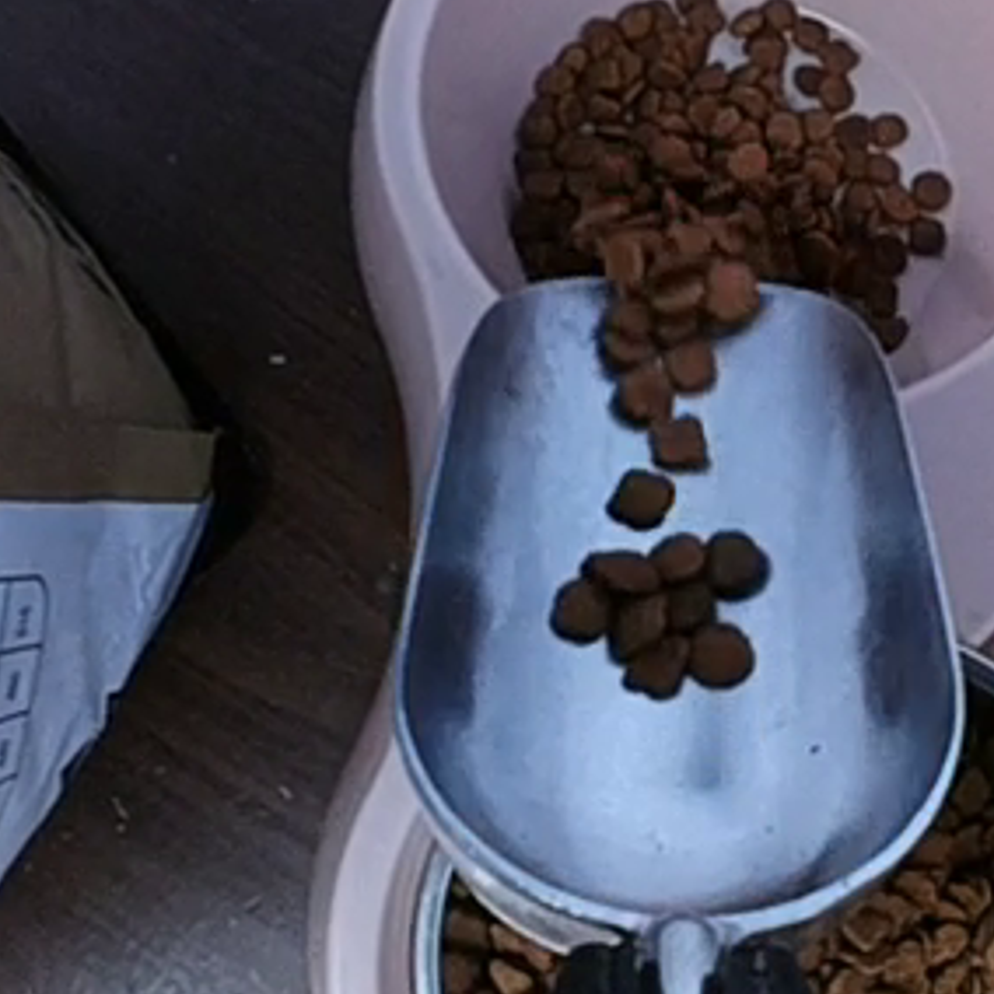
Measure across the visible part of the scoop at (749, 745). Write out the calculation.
Actual size ≈ 5.4 cm
Opposite edges: (395, 732), (955, 754)
Size in pixels = sqrt((955 - 395)^2 + (754 - 732)^2) = 560 px
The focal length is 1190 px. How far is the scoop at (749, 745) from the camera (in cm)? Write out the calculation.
Depth = focal length * actual size / size in pixels = 1190 * 5.4 / 560 = 11.5 cm
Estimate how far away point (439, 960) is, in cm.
17.3
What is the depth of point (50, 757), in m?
0.160
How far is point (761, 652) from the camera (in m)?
0.116
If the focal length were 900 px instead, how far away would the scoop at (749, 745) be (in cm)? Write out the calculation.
Depth = focal length * actual size / size in pixels = 900 * 5.4 / 560 = 8.7 cm
